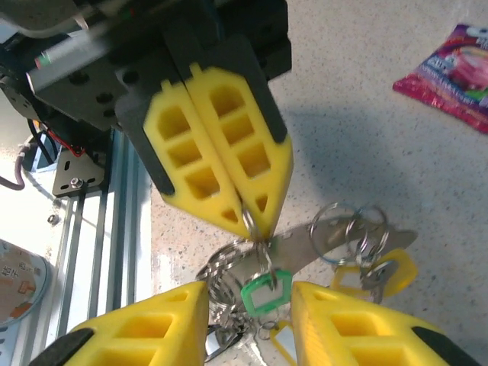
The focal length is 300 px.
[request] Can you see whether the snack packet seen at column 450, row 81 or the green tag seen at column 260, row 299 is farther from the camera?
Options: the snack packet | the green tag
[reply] the snack packet
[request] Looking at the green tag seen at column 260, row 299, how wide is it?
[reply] 0.020 meters
